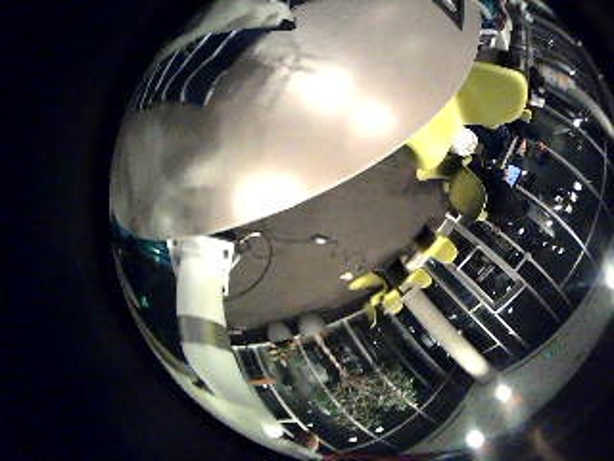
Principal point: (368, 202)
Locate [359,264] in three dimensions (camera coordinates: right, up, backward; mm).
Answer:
(-127, -903, -2032)

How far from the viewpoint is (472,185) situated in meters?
1.033

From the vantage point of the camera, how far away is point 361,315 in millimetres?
3228

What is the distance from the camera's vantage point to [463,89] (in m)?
0.533

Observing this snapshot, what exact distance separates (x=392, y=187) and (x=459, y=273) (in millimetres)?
2961

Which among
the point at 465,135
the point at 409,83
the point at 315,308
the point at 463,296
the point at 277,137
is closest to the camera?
the point at 277,137

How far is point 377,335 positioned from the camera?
2.976 m

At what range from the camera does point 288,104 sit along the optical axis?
9.9cm

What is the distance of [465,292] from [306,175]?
18.223 ft

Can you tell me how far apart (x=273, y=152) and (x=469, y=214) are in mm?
1412

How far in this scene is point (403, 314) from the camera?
4.392 metres

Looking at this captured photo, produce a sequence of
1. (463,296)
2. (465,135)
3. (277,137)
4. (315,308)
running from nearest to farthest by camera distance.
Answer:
(277,137), (465,135), (315,308), (463,296)

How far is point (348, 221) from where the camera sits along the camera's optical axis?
1380 millimetres

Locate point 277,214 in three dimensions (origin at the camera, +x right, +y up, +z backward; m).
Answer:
(-0.649, -0.079, -0.920)

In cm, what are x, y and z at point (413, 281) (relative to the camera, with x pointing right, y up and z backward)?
(95.4, -165.6, -274.2)

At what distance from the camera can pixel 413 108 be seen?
0.175 metres

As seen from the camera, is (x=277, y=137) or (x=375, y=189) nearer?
(x=277, y=137)

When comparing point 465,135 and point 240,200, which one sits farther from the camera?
point 465,135

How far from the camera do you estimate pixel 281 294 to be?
4.717 feet

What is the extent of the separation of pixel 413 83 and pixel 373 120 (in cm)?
8.1

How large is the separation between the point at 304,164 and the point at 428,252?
2.732 metres

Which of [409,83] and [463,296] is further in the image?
[463,296]

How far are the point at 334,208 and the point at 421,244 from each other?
1.991 m
